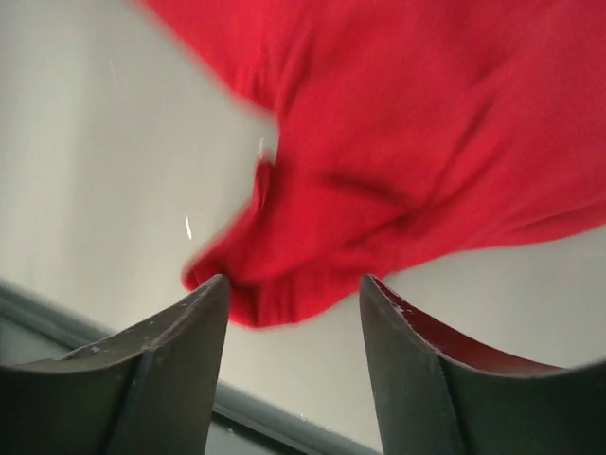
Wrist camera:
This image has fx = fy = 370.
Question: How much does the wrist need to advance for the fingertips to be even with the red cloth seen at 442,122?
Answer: Approx. 98 mm.

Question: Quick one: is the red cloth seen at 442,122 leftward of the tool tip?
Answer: No.

